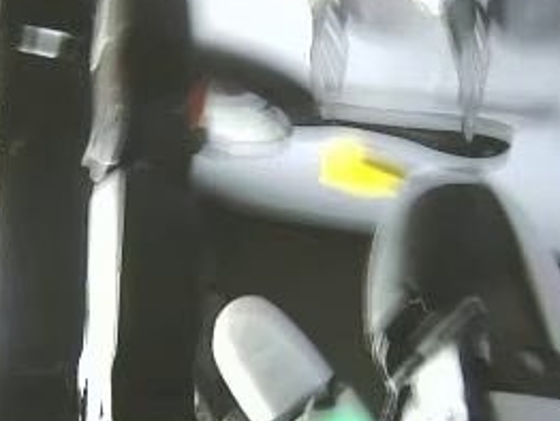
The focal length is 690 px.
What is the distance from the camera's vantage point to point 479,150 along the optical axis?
413mm

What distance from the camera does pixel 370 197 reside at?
676 millimetres

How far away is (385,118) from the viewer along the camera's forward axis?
424 mm

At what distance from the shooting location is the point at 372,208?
0.715 m
